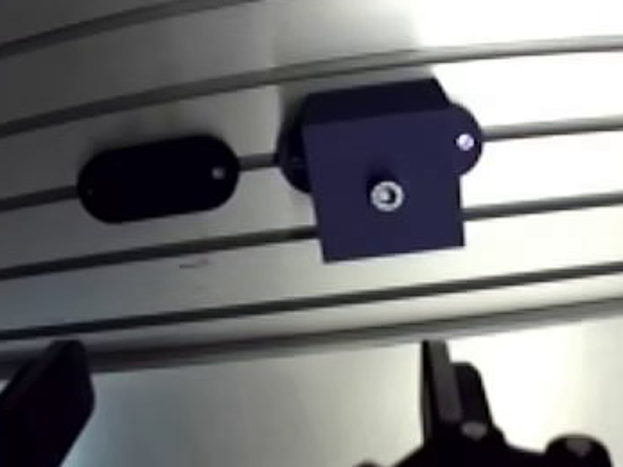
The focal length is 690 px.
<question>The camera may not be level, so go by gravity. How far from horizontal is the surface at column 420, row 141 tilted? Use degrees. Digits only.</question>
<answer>1</answer>
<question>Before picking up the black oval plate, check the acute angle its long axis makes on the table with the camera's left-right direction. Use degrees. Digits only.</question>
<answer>7</answer>
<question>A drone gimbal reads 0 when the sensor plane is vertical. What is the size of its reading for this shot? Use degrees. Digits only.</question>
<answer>65</answer>
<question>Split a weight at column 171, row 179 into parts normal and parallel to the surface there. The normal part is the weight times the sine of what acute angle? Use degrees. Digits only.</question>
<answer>68</answer>
